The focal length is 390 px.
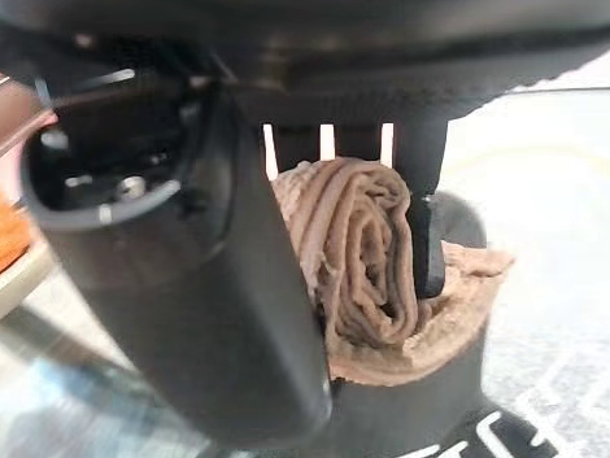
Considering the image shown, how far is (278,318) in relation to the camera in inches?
2.91

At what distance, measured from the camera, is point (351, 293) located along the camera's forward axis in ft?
0.33

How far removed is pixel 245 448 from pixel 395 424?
0.06 meters

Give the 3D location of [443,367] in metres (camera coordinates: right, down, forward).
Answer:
(0.048, 0.048, 0.134)

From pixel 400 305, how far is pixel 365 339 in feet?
0.04

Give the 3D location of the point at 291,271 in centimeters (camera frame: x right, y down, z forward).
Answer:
(-0.3, 0.8, 7.8)

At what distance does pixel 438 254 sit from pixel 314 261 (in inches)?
1.56

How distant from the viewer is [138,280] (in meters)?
0.06

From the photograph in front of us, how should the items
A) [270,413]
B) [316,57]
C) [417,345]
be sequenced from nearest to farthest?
[316,57] < [270,413] < [417,345]

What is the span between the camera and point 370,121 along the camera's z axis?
0.08 metres

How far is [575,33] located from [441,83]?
18 mm

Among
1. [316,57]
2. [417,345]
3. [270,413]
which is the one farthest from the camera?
[417,345]

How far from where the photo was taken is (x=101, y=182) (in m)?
0.06

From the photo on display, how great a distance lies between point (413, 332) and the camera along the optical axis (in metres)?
0.11

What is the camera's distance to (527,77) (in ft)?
0.19

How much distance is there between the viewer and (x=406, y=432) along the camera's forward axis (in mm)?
126

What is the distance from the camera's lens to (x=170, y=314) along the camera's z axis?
6.4cm

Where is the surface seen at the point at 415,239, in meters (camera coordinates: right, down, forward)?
(0.032, 0.003, 0.111)

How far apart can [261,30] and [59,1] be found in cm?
2.4

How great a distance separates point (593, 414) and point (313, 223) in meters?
0.10

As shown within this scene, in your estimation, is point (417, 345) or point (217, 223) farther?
point (417, 345)

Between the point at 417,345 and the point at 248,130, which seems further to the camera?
the point at 417,345

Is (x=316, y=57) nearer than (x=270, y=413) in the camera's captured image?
Yes
